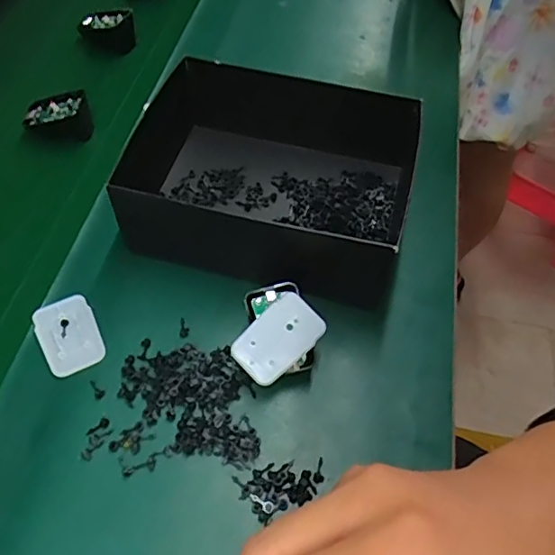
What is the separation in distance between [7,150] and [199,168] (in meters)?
0.206

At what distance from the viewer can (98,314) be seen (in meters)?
0.458

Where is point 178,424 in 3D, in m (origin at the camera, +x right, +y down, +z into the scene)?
(-0.073, 0.109, 0.405)

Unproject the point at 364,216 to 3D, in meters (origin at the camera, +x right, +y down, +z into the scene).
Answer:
(0.081, -0.057, 0.509)

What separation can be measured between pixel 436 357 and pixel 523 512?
0.779 feet

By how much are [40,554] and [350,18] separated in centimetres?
71.4

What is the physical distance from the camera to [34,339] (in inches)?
17.29

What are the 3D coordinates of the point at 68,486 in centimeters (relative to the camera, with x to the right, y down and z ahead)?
(-14.4, 14.4, 37.7)

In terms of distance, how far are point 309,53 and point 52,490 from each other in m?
0.612

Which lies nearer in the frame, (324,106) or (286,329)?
(286,329)

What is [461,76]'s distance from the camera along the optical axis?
0.725 metres

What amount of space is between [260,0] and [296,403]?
2.036ft

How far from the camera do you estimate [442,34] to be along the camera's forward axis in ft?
2.440

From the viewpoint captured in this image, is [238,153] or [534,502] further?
[238,153]

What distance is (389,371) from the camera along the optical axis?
44.4 centimetres

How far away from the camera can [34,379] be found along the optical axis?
0.419 m

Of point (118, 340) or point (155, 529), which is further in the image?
point (118, 340)

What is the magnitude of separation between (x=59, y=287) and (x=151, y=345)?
10.3 centimetres

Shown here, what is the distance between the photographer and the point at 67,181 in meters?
0.546

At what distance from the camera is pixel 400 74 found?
71.2 cm

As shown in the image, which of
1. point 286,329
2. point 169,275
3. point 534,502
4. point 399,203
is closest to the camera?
point 534,502

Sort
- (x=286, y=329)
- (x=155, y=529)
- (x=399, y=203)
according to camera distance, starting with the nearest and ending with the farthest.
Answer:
(x=155, y=529) < (x=286, y=329) < (x=399, y=203)

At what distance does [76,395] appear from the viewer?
1.361 ft
